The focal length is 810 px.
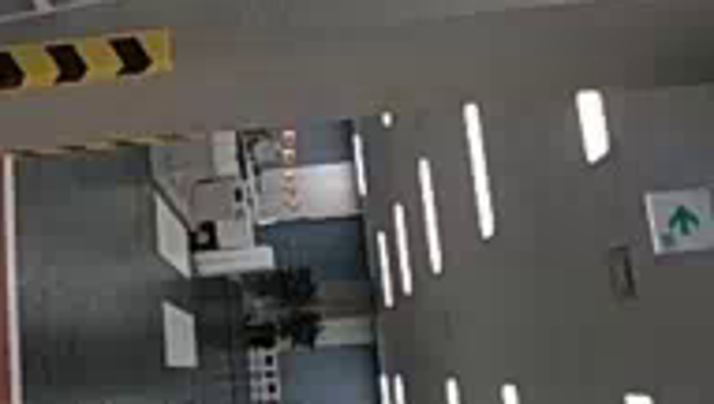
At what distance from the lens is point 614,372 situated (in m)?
4.461

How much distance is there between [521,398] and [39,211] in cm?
405.1

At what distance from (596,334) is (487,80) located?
230.4 cm

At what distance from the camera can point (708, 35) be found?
8.931ft

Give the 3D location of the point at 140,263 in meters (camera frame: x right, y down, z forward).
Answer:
(-1.616, 0.458, 5.874)

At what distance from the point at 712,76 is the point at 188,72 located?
1.845 meters

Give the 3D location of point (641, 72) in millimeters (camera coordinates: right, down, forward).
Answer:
(938, -434, 2990)

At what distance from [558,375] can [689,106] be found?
239.6cm

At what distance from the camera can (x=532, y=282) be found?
5.760m

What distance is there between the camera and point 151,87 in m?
2.487

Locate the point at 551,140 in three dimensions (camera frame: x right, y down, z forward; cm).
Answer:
(111.7, -36.1, 513.2)

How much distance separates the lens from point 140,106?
262.1 cm

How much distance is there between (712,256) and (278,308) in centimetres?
729.2

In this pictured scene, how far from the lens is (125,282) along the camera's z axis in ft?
17.349

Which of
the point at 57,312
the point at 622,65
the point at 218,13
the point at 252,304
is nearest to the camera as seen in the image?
the point at 218,13

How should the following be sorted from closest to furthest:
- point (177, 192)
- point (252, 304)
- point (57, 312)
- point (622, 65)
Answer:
point (622, 65)
point (57, 312)
point (177, 192)
point (252, 304)

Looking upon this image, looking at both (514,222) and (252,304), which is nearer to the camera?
(514,222)

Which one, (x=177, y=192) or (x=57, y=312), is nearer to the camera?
(x=57, y=312)

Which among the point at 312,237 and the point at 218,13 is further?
the point at 312,237

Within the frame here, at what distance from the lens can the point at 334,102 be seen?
2.880 meters

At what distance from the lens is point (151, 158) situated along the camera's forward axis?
22.461 ft

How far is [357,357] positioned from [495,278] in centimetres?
401.8

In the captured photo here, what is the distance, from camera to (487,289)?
7.043 meters
